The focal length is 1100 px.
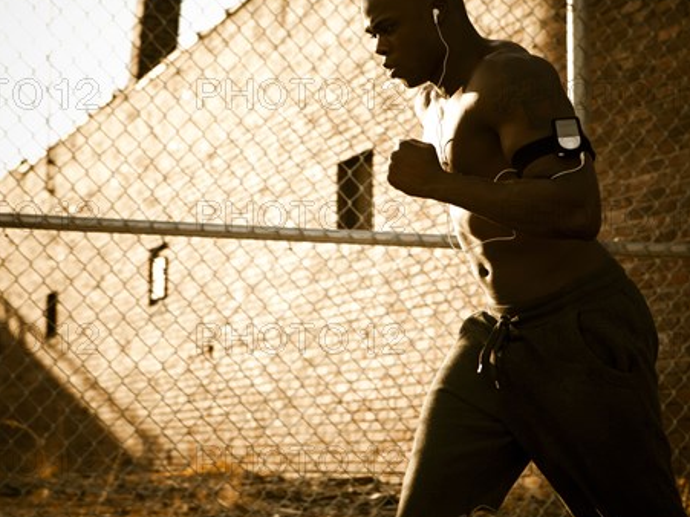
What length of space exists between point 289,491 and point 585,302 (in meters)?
6.75

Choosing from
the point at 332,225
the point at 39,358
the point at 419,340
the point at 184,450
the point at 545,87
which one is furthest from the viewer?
the point at 39,358

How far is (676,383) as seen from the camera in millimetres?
7010

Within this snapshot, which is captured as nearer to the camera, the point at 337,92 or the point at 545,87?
the point at 545,87

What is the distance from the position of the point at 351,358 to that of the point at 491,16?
3.64m

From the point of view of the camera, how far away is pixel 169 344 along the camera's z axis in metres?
14.6

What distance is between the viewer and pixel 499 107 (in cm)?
243

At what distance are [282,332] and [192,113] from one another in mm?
4436

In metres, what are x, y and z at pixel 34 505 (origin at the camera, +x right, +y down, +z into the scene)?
(-2.48, 1.97, 8.77)

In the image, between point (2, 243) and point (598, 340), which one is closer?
point (598, 340)

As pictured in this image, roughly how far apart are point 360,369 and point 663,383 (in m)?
3.96

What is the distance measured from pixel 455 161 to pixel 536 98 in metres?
0.29

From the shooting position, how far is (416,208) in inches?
391

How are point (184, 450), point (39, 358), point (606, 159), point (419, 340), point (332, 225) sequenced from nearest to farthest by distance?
point (606, 159) → point (419, 340) → point (332, 225) → point (184, 450) → point (39, 358)

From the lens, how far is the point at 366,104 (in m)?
11.2

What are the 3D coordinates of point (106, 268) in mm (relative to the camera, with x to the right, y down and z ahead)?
(-3828, 159, 17628)

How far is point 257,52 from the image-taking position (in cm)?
1356

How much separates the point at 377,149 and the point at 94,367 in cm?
752

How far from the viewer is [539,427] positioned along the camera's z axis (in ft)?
8.41

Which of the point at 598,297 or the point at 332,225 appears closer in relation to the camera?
the point at 598,297

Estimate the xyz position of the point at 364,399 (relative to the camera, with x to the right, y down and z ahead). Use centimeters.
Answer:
(18, 131, 1020)

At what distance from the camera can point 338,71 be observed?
37.9ft

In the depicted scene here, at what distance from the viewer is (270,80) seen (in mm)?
12899
